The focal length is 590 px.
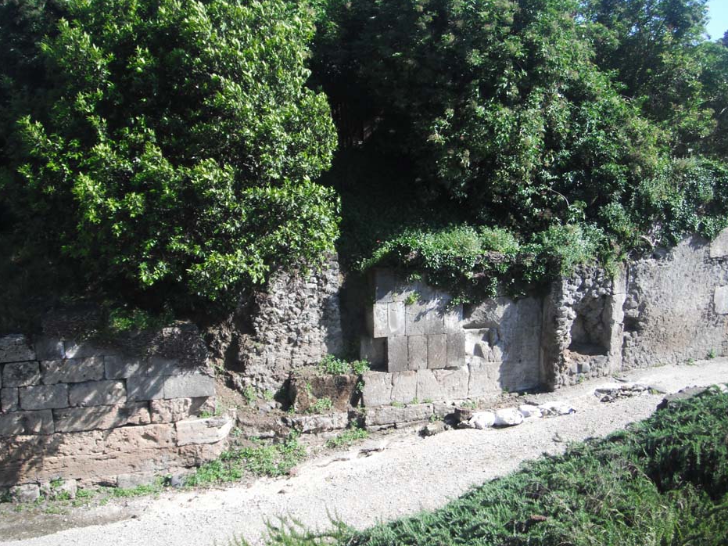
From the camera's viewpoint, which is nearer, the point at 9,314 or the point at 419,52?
the point at 9,314

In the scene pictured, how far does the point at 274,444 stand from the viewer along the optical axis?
337 inches

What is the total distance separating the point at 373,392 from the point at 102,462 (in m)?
3.96

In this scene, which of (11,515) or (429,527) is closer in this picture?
(429,527)

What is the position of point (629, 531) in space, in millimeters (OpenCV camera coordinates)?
(1538, 1496, 3400)

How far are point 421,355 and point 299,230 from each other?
10.1 feet

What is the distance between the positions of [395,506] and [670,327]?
7544mm

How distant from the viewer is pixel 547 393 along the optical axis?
10.2 meters

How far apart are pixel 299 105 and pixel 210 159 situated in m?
1.71

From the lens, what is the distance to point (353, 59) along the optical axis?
1152cm

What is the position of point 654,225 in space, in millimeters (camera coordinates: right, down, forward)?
(5563, -905, 11379)

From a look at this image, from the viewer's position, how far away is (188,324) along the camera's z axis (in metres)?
8.07

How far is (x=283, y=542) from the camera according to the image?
4.96m

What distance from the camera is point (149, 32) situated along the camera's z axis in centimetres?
757

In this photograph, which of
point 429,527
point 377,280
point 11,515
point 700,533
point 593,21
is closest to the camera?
point 700,533

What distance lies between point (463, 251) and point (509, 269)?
3.10 feet

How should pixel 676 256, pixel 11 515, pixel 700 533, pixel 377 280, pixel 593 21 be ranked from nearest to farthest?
pixel 700 533 < pixel 11 515 < pixel 377 280 < pixel 676 256 < pixel 593 21

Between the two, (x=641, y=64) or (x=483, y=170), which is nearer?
(x=483, y=170)

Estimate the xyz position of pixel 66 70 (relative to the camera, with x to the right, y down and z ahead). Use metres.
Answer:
(-3.68, -2.50, 7.31)

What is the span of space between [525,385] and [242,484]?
515 centimetres

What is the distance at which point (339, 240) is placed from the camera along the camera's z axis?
9789 millimetres

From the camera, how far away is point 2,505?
7.45 m

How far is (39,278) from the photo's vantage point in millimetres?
8310
